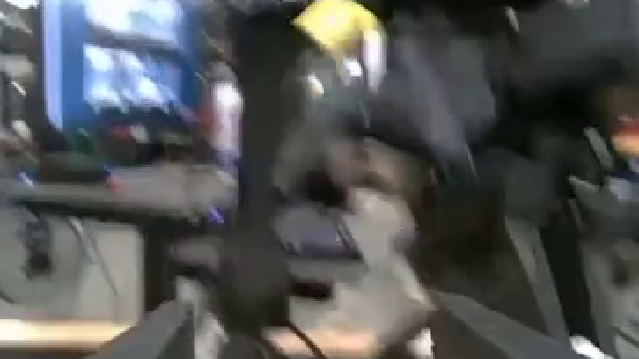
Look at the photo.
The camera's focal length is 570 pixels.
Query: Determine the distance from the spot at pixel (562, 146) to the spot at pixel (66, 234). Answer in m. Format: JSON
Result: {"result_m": 3.38}
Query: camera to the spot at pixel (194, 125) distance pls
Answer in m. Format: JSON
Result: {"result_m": 1.63}
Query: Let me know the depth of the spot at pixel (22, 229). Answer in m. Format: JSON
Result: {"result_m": 3.15}
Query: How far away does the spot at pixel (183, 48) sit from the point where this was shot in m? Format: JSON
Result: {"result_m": 1.55}
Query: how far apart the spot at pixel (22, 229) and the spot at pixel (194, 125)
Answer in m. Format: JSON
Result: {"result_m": 2.10}
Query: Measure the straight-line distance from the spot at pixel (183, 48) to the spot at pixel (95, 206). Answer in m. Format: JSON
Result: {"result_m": 0.66}
